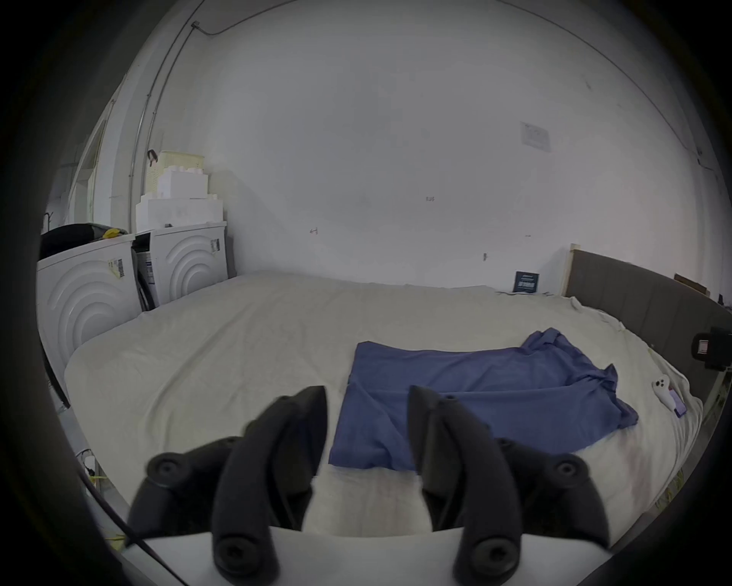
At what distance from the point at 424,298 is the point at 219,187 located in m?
1.522

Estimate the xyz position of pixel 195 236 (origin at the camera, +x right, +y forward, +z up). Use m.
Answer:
(-0.923, 0.898, 0.307)

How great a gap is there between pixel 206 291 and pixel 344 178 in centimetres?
90.4

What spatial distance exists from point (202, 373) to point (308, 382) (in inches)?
9.42

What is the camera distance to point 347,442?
26.2cm

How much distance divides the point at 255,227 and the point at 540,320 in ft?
5.205

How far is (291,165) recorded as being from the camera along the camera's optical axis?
1.079 m

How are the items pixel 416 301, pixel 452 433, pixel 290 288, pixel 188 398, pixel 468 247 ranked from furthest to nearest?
pixel 468 247 > pixel 290 288 > pixel 416 301 > pixel 188 398 > pixel 452 433

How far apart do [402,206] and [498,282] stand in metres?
0.693

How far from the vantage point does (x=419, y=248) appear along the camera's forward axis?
1119 mm

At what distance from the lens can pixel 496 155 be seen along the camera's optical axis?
35.13 inches

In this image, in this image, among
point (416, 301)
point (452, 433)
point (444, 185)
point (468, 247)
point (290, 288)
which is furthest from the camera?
point (468, 247)

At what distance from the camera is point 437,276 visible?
1145 millimetres

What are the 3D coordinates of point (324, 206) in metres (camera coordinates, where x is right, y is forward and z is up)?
(-0.236, 1.129, 0.488)

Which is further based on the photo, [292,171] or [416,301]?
[292,171]

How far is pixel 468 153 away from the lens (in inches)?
36.22

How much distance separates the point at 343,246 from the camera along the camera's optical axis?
1.179 meters

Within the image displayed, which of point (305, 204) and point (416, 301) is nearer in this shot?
point (416, 301)

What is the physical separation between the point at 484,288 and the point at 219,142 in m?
2.023

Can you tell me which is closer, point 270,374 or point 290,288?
point 270,374

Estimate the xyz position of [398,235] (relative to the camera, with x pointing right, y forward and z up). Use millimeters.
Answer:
(170, 1117, 308)

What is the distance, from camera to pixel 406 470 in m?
0.221

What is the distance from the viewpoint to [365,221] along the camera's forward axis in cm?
112.2
